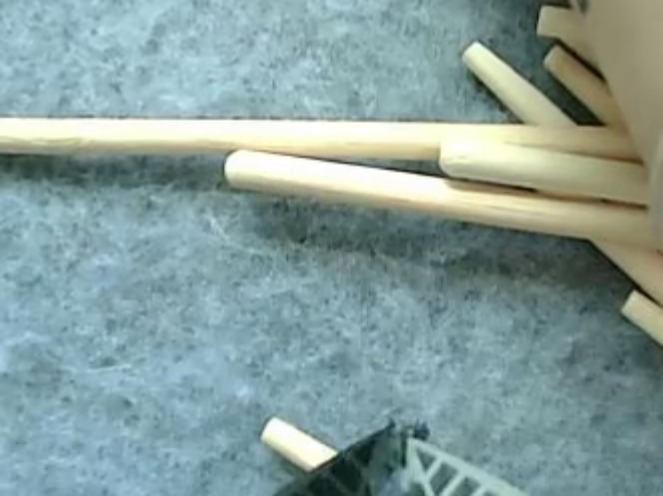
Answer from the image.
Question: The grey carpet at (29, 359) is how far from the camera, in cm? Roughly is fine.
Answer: 15 centimeters

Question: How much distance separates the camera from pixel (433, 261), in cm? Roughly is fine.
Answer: 14 centimeters

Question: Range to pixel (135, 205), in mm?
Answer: 151 millimeters

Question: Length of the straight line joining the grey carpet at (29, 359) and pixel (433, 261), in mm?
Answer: 66 millimeters

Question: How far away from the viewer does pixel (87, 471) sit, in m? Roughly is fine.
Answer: 0.14 meters

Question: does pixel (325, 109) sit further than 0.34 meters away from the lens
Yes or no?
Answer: no

